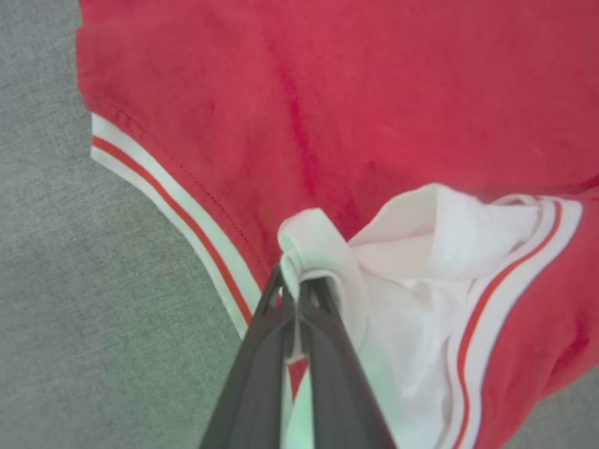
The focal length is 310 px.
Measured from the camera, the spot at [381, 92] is 12.9 cm away.
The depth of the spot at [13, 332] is 12.8 cm.
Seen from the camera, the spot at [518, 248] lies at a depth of 11.7 cm.
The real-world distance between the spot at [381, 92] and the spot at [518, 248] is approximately 8.4 cm.
